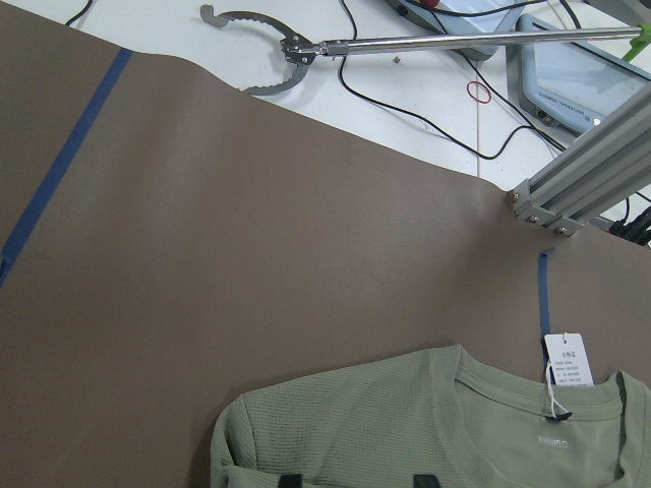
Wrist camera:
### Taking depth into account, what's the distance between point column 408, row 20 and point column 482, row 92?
around 15.7 cm

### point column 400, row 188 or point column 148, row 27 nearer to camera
point column 400, row 188

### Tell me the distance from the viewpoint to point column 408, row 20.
around 72.0 cm

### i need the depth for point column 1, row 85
around 33.3 cm

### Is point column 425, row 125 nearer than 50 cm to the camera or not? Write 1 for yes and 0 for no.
0

